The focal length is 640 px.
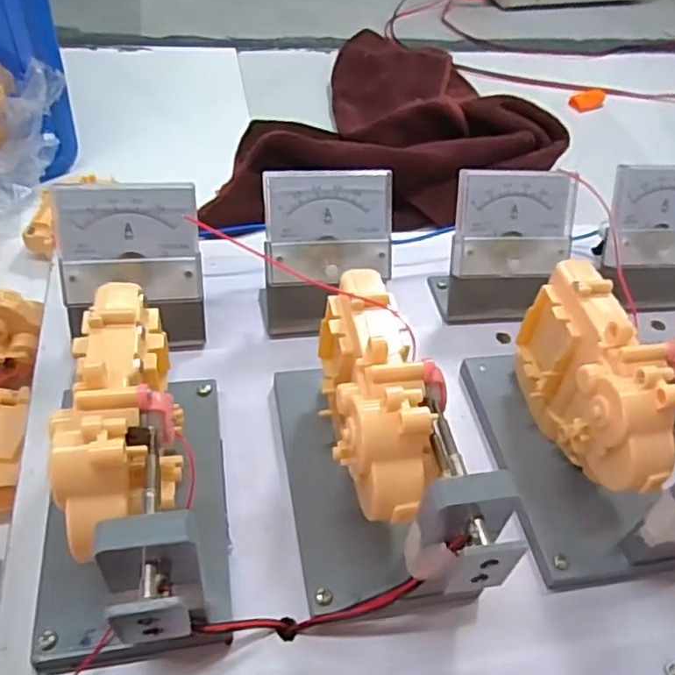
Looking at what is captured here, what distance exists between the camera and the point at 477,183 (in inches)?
13.34

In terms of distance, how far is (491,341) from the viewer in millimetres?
358

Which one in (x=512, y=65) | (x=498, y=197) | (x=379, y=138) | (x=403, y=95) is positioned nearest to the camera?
(x=498, y=197)

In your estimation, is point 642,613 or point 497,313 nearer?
point 642,613

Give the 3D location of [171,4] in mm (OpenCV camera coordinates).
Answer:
(-202, -405, 793)

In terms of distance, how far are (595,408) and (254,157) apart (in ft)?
1.213

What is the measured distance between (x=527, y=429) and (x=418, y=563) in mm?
111

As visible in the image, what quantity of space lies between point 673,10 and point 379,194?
2.898 feet

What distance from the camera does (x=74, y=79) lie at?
24.71 inches

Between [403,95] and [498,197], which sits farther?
[403,95]

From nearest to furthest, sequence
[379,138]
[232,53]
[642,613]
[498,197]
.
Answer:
[642,613] → [498,197] → [379,138] → [232,53]

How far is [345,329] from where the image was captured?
258mm

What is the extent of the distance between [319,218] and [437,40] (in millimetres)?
592

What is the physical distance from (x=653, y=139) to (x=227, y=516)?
63.6 centimetres

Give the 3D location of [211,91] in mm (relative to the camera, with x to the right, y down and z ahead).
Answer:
(-128, -251, 663)

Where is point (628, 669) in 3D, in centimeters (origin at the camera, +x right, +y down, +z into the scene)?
(11.2, 12.8, 24.5)

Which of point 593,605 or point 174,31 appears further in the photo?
point 174,31

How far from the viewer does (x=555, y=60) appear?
814 mm

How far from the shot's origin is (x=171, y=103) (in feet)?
2.089

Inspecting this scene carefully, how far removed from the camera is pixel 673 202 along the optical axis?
36.5 centimetres

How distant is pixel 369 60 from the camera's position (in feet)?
2.179

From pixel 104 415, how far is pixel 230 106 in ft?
1.682

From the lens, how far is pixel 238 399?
1.028 feet
